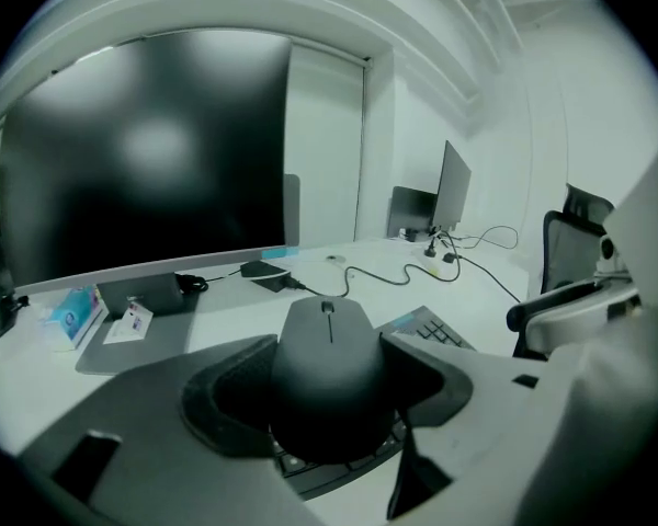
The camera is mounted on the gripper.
Depth-wise, the spot at (x=227, y=265) or the spot at (x=285, y=367): which comes first? -> the spot at (x=285, y=367)
What depth does the camera see the black keyboard near (x=434, y=329) at? -> 223 millimeters
Tell me which of the dark grey mouse near (x=326, y=356) and the spot at (x=390, y=331) sits nearer to the lens. -> the dark grey mouse near (x=326, y=356)
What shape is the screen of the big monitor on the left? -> Rectangular
i need the depth for the spot at (x=228, y=215) -> 168 millimeters
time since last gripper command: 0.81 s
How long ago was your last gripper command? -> The last gripper command was 0.81 s ago.
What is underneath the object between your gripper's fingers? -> A keyboard is under it.
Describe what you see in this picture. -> A gripper holds a dark computer mouse above a keyboard on a white desk, with a large monitor, cables and an office chair in view.
